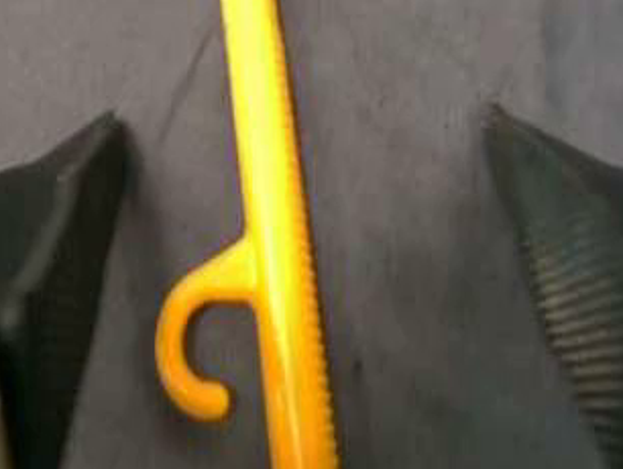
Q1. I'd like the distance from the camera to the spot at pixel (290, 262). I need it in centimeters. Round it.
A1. 14 cm

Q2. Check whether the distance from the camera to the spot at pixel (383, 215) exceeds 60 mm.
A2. yes

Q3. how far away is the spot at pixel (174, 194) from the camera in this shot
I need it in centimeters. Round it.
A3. 14 cm

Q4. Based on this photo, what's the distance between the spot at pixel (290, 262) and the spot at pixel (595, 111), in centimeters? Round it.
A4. 7 cm

